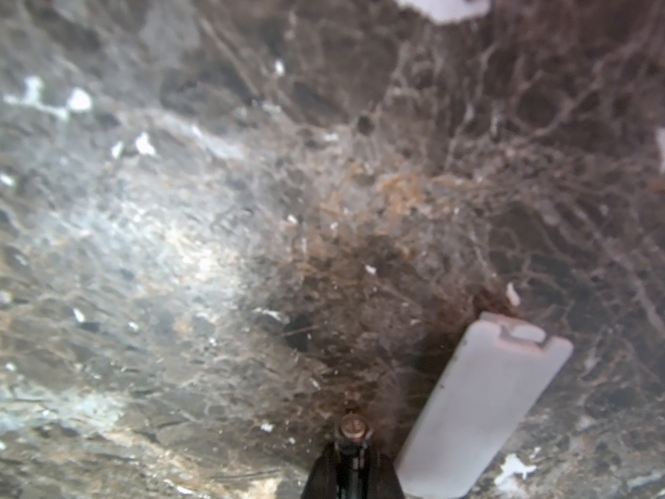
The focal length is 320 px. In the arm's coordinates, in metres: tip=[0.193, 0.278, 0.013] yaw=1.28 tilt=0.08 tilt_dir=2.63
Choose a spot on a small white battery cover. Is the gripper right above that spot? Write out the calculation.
Small white battery cover: at (502, 367)
Going straight down, the gripper lands at: (345, 474)
Gap right in the image ≈ 0.036 m
Gap up in the image ≈ 0.040 m
Image right, in the arm's axes = (cos(yaw), sin(yaw)) = (cos(1.28), sin(1.28)) = (0.287, 0.958)
Image up, in the arm's axes = (-sin(yaw), cos(yaw)) = (-0.958, 0.287)
Move = gap right × image right + gap up × image up = 0.036 × (0.287, 0.958) + 0.040 × (-0.958, 0.287) = (-0.028, 0.046) m
Target = tip + move = (0.193, 0.278) + (-0.028, 0.046) = (0.165, 0.324) m
Distance to move = √((-0.028)² + 0.046²) = 0.054 m
Lined up (within 0.02 m)? 0.054 ≥ 0.02, so no
